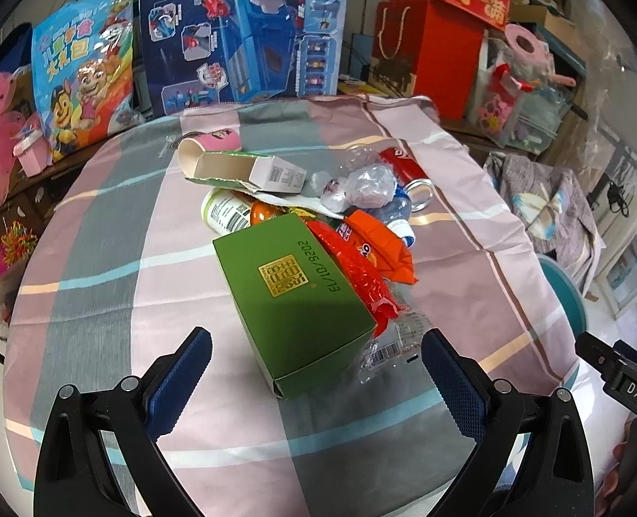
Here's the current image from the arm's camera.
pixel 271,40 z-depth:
36.4 centimeters
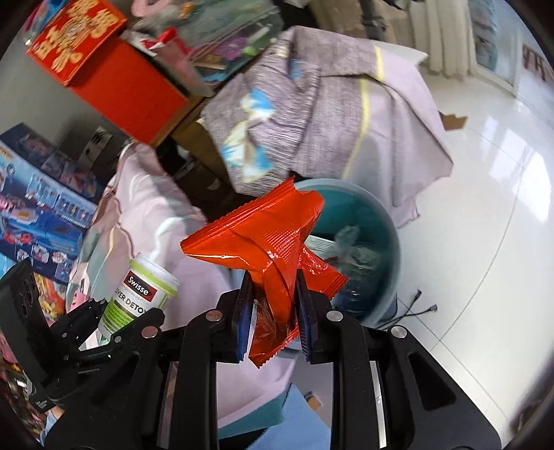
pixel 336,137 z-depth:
29.1 centimeters
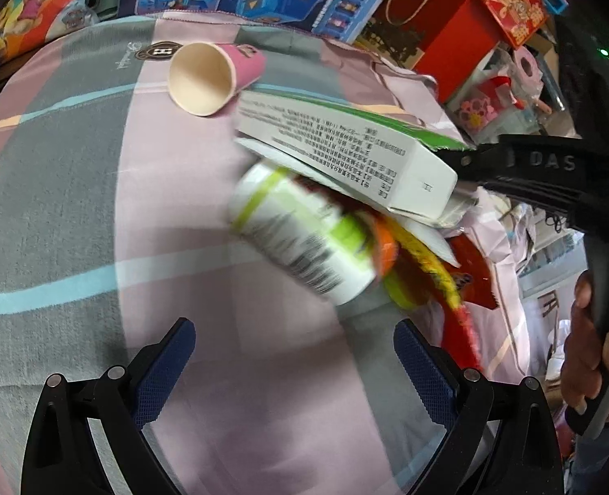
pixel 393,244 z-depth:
13.0 centimeters
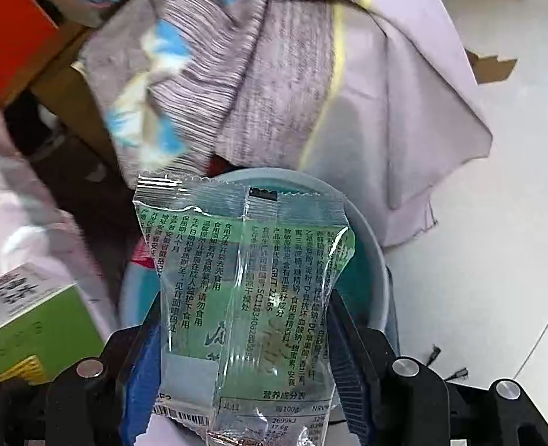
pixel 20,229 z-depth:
29.3 centimeters
